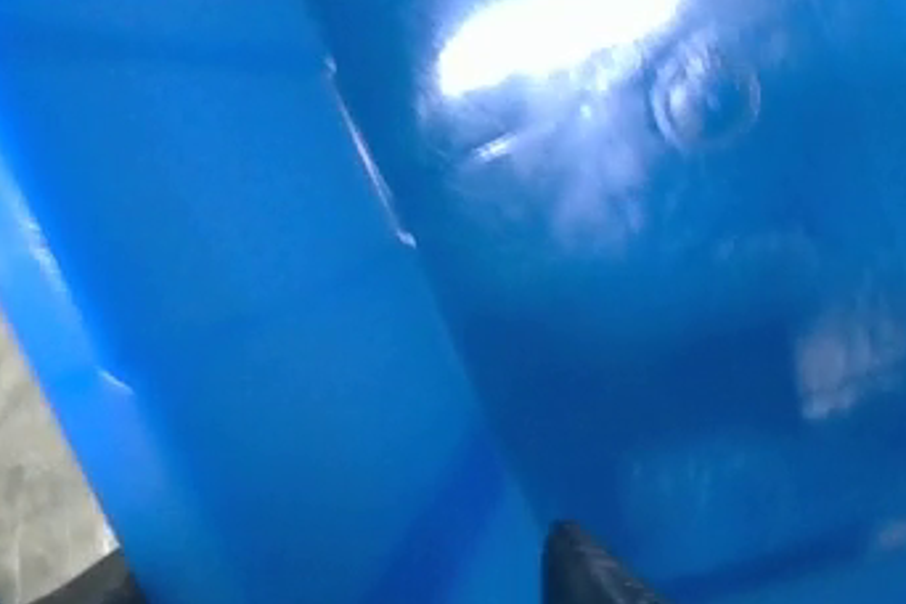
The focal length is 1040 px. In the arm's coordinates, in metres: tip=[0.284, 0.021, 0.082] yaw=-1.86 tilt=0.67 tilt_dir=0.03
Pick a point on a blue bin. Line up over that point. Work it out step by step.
Blue bin: pixel (735, 170)
Going straight down, the gripper lands at: (376, 537)
Gap right in the picture ~ 0.048 m
Gap up in the picture ~ 0.051 m
Picture right, in the arm's axes = (cos(yaw), sin(yaw)) = (cos(-1.86), sin(-1.86)) = (-0.285, -0.958)
Picture up, in the arm's axes = (-sin(yaw), cos(yaw)) = (0.958, -0.285)
Move = gap right * picture right + gap up * picture up = 0.048 * (-0.285, -0.958) + 0.051 * (0.958, -0.285) = (0.035, -0.061) m
Target = tip + move = (0.284, 0.021) + (0.035, -0.061) = (0.319, -0.040) m
Distance to move = sqrt(0.035**2 + (-0.061)**2) = 0.070 m
Lined up before the move (within 0.02 m)? 0.070 >= 0.02, so no
